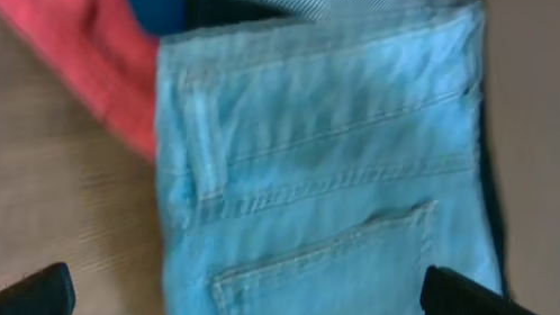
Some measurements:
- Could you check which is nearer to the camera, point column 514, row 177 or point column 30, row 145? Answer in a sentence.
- Point column 30, row 145 is closer to the camera.
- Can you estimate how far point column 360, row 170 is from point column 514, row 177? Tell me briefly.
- About 0.183 m, straight-line.
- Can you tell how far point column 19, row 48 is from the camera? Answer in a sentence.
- It's about 0.153 m away.
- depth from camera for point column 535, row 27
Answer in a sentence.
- Its depth is about 0.281 m.
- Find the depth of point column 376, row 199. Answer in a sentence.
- Its depth is about 0.210 m.
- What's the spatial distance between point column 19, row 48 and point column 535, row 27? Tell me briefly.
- Estimated: 0.335 m.
